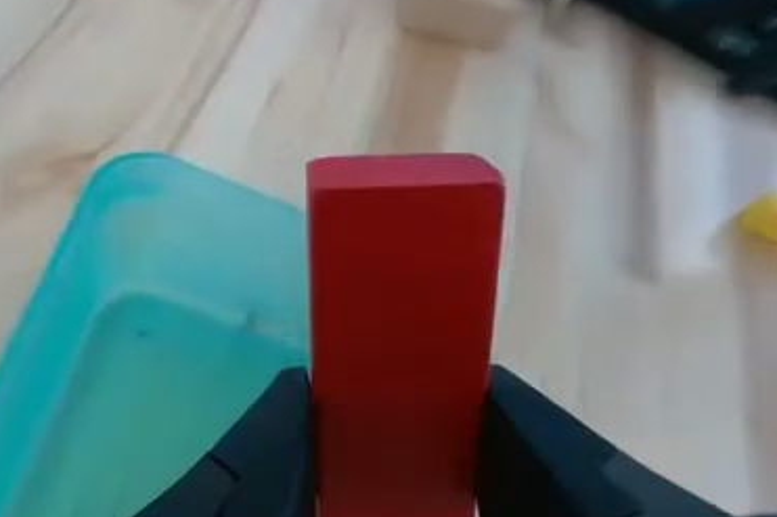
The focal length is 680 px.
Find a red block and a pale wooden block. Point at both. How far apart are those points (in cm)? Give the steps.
Red block: pixel (405, 208), depth ≈ 8.3 cm
Pale wooden block: pixel (455, 7), depth ≈ 36.8 cm
Gap in the image plane ≈ 15.5 cm
Depth gap = 36.8 - 8.3 = 28.5 cm
Straight-line distance = √(gap in the image plane² + depth gap²) = √(15.5² + 28.5²) = 32.4 cm
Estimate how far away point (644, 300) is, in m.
0.338
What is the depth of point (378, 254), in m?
0.085
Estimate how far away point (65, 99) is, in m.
0.276
